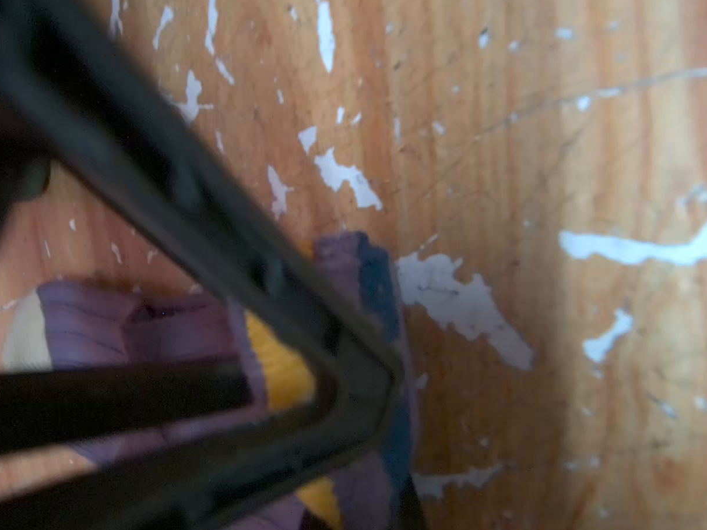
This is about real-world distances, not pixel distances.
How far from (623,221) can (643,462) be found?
0.134 feet

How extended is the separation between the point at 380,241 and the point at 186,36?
0.093 meters

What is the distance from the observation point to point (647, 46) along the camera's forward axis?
6.1 cm

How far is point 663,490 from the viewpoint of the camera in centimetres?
6.9

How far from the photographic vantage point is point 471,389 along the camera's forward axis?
0.286 feet

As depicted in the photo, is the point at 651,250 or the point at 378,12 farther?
the point at 378,12

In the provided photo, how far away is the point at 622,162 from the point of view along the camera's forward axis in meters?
0.065

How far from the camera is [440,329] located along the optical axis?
3.52 inches

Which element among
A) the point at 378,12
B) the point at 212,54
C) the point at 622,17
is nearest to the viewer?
the point at 622,17

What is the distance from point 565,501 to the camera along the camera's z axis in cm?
7.9

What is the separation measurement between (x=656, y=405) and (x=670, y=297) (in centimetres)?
1.8

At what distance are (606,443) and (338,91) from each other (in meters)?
0.090

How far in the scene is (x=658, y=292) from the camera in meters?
0.065

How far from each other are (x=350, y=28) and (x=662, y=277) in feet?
0.259

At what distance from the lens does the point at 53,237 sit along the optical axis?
0.720 feet

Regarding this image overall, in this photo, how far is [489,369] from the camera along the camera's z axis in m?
0.084

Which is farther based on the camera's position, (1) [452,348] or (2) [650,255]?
(1) [452,348]

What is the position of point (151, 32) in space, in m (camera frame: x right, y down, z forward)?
(-0.070, -0.076, 0.136)

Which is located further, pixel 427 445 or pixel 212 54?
pixel 212 54

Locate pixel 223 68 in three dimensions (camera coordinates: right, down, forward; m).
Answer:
(-0.039, -0.055, 0.118)

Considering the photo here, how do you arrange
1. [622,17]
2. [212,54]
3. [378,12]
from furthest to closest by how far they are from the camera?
1. [212,54]
2. [378,12]
3. [622,17]

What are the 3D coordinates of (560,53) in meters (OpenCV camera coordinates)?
(0.036, -0.035, 0.067)

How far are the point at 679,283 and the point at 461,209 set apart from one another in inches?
1.51
